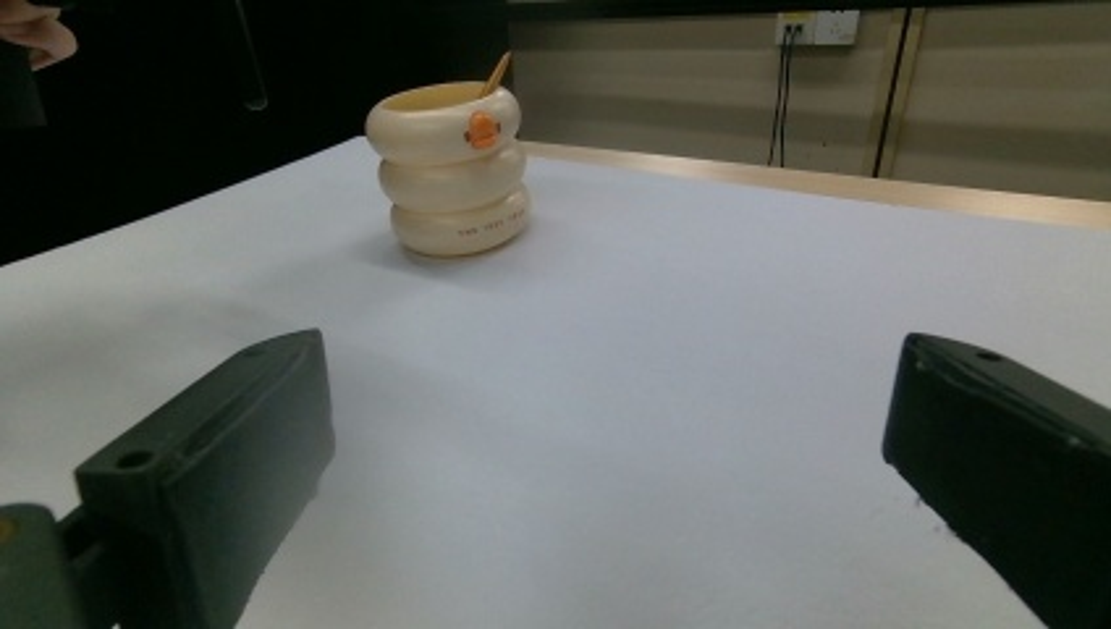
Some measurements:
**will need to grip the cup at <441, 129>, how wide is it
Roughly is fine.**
approximately 10 centimeters

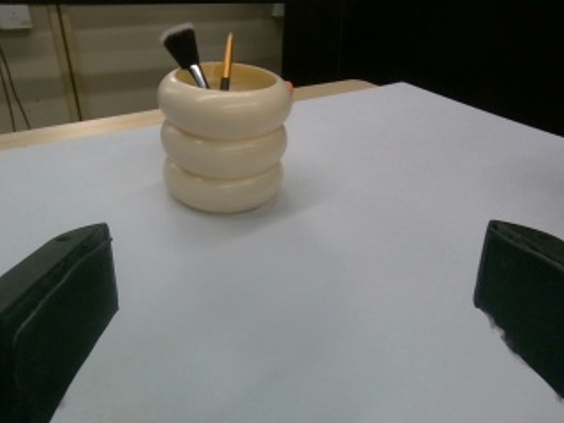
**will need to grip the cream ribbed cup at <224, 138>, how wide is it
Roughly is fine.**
approximately 9 centimeters

